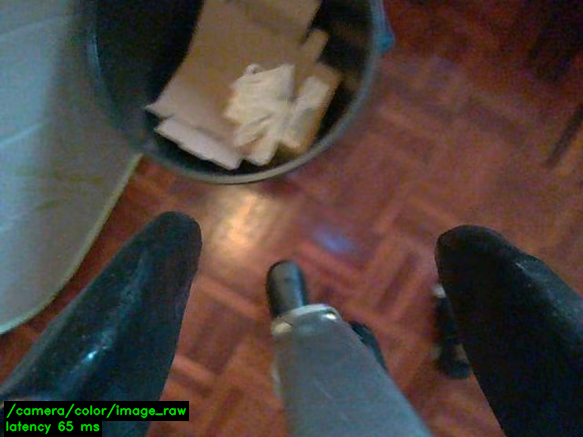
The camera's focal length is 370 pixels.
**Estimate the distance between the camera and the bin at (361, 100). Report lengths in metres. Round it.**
In this image, the depth of the bin at (361, 100) is roughly 0.34 metres.

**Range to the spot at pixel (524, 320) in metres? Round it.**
The spot at pixel (524, 320) lies at roughly 0.07 metres from the camera.

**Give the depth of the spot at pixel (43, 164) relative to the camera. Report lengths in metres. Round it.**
Seen from the camera, the spot at pixel (43, 164) lies at a depth of 0.43 metres.

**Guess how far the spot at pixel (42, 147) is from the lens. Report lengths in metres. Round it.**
In this image, the depth of the spot at pixel (42, 147) is roughly 0.42 metres.

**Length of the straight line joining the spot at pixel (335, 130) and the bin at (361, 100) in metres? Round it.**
A string stretched from the spot at pixel (335, 130) to the bin at (361, 100) would measure 0.04 metres.

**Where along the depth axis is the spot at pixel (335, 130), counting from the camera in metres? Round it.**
The camera's distance to the spot at pixel (335, 130) comes out to 0.35 metres.

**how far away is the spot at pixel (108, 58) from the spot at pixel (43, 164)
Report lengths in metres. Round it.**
The spot at pixel (43, 164) and the spot at pixel (108, 58) are 0.15 metres apart.

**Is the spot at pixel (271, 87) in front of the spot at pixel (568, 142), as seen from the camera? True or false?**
true

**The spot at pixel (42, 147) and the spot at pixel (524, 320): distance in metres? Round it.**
The estimated distance from the spot at pixel (524, 320) to the spot at pixel (42, 147) is 0.49 metres.

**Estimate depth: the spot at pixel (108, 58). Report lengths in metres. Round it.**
The estimated depth of the spot at pixel (108, 58) from the camera is 0.38 metres.

